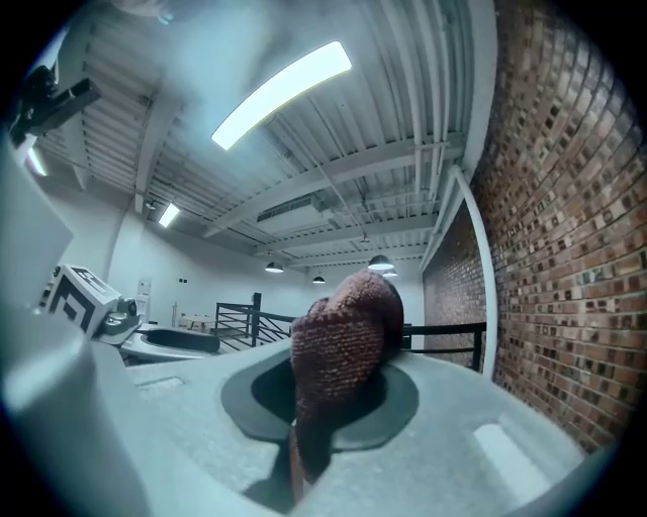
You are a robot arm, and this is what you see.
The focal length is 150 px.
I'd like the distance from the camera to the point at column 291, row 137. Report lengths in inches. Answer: 59.0 inches
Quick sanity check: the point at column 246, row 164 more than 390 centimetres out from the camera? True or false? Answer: false
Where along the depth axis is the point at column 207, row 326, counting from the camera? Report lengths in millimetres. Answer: 3411 millimetres
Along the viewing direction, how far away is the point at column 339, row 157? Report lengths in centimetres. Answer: 177.2 centimetres
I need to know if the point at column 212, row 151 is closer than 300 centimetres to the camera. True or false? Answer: true
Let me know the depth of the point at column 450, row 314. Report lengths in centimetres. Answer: 224.2 centimetres
